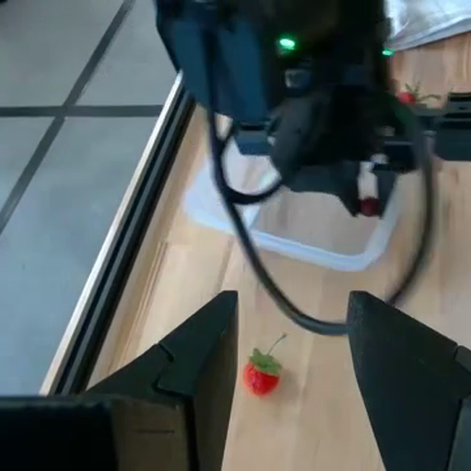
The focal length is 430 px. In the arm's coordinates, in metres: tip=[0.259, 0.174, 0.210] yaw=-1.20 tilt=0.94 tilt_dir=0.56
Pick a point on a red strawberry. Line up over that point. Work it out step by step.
Red strawberry: at (262, 374)
Spot straight below the gripper: (362, 433)
Offset right in the picture ≈ -0.067 m
Offset up in the picture ≈ 0.041 m
Picture right, in the arm's axes = (cos(yaw), sin(yaw)) = (cos(-1.20), sin(-1.20)) = (0.362, -0.932)
Picture up, in the arm's axes = (-sin(yaw), cos(yaw)) = (0.932, 0.362)
Move = offset right × picture right + offset up × picture up = -0.067 × (0.362, -0.932) + 0.041 × (0.932, 0.362) = (0.014, 0.077) m
Goal = tip + move = (0.259, 0.174) + (0.014, 0.077) = (0.273, 0.251) m
Distance to move = √(0.014² + 0.077²) = 0.078 m
Lined up before the move (within 0.02 m)? 0.078 ≥ 0.02, so no
